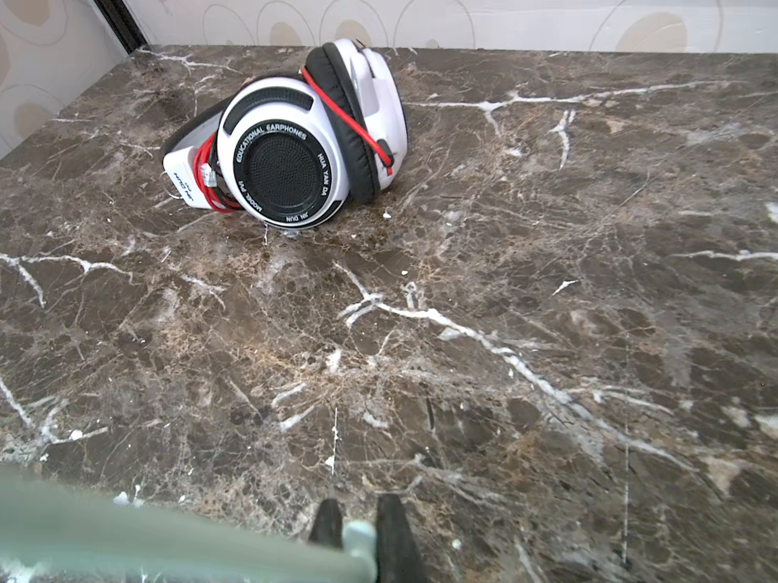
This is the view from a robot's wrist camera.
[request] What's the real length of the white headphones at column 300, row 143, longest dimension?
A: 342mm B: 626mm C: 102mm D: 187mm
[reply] D: 187mm
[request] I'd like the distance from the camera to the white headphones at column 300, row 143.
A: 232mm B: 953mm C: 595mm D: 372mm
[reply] A: 232mm
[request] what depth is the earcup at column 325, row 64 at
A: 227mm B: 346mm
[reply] A: 227mm
